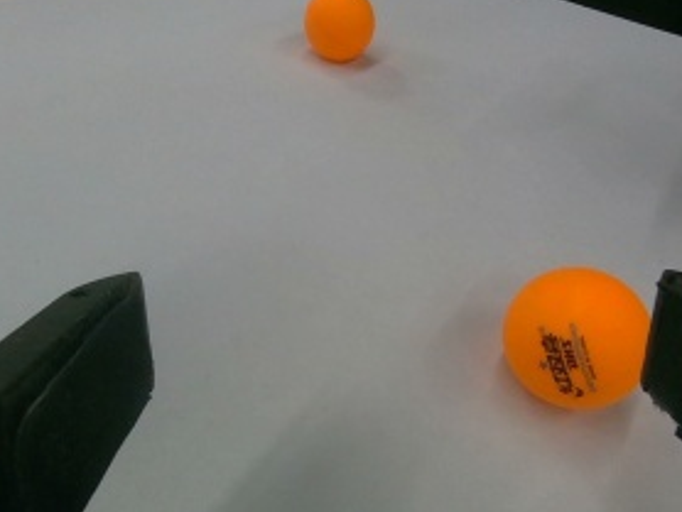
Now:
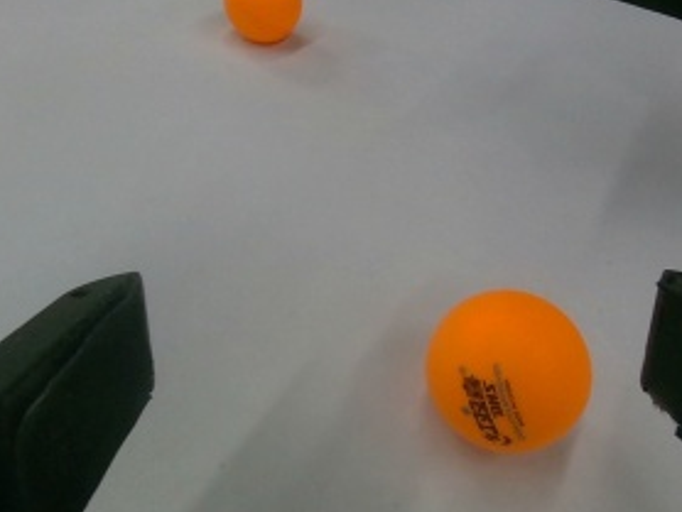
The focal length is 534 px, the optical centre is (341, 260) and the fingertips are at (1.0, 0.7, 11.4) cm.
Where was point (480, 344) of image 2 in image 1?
[557, 308]
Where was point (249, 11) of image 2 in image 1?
[326, 31]
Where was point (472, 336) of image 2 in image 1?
[549, 302]
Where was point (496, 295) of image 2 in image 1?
[570, 270]
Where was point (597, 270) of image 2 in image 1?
[650, 269]
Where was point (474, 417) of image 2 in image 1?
[551, 371]
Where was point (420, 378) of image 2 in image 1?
[497, 343]
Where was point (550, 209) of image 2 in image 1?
[605, 214]
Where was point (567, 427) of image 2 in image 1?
[632, 386]
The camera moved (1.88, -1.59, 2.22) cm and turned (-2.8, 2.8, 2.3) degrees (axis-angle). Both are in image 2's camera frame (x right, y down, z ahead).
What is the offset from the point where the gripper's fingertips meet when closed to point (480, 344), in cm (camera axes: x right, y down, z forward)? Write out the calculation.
Same point in image 1: (557, 308)
Lens distortion: small
With the camera's turn undone = (557, 308) rotated by (2.8, -2.8, -2.3) degrees = (528, 273)
Shift in y = 273 - 344 = -71 px
Pixels from centre = 273 - 260 = 13 px
Depth = (focal length * move down - pixels from centre * move ahead) / shift = (534 * (-1.59) - 13 * 2.22) / (-71) = (-849.06 - 28.86) / (-71) = -877.92 / (-71) = 12.4 cm
Right of the camera = (x - centre x) * depth / focal length = (480 - 341) * 12.4 / 534 = 3.2 cm
Down from the camera = (y - centre y) * depth / focal length = (344 - 260) * 12.4 / 534 = 2.0 cm
Offset = (right, down, depth) - fingertips = (3.2, 2.0, 12.4) - (1.0, 0.7, 11.4) = (2.2, 1.3, 1.0) cm
Between the fingers? maybe
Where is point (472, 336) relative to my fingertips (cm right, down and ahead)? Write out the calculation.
Same point in image 1: (549, 302)
Lens distortion: small
With the camera's turn undone = (549, 302) rotated by (2.8, -2.8, -2.3) degrees = (520, 268)
Shift in y = 268 - 336 = -68 px
Pixels from centre = 268 - 260 = 8 px
Depth = (focal length * move down - pixels from centre * move ahead) / shift = (534 * (-1.59) - 8 * 2.22) / (-68) = (-849.06 - 17.76) / (-68) = -866.82 / (-68) = 12.7 cm
Right of the camera = (x - centre x) * depth / focal length = (472 - 341) * 12.7 / 534 = 3.1 cm
Down from the camera = (y - centre y) * depth / focal length = (336 - 260) * 12.7 / 534 = 1.8 cm
Offset = (right, down, depth) - fingertips = (3.1, 1.8, 12.7) - (1.0, 0.7, 11.4) = (2.1, 1.1, 1.3) cm
Between the fingers? maybe
